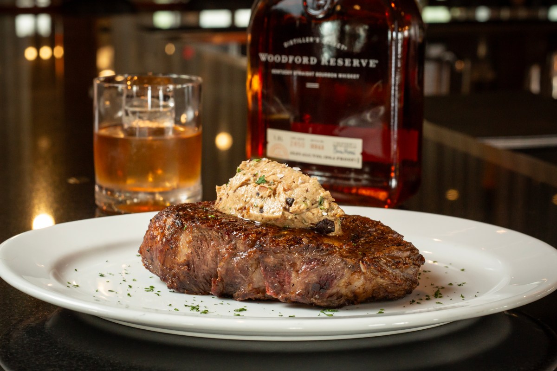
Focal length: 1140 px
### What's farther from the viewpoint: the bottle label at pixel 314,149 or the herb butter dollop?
bottle label

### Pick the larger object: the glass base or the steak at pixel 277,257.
steak

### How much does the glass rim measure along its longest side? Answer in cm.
7.9

